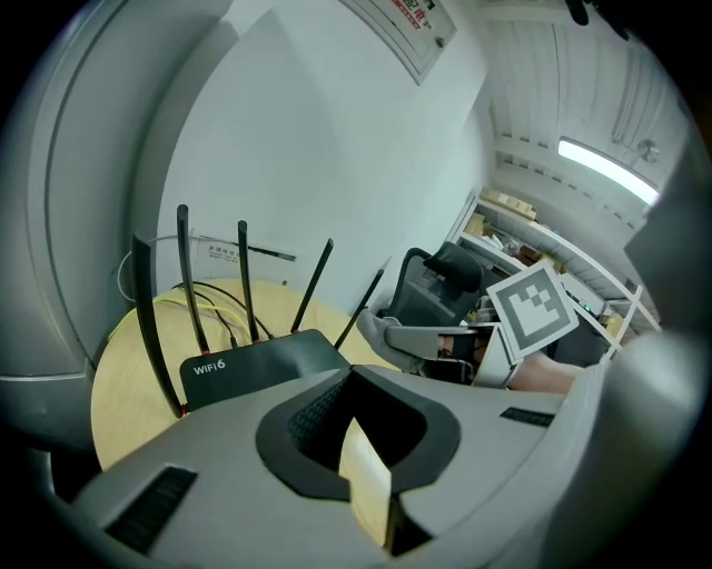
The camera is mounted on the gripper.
**Is the distance from the camera to the router at pixel 261,357 greater than the distance to the surface at 238,217?**
No.

**Is the surface at 276,403 more distant from the camera than 10 cm?**
No.

**Which has the larger distance to the camera, the surface at 503,343 or the surface at 273,328?**
The surface at 273,328.

**depth of the surface at 342,337
(Unit: cm)**
32.6 cm.

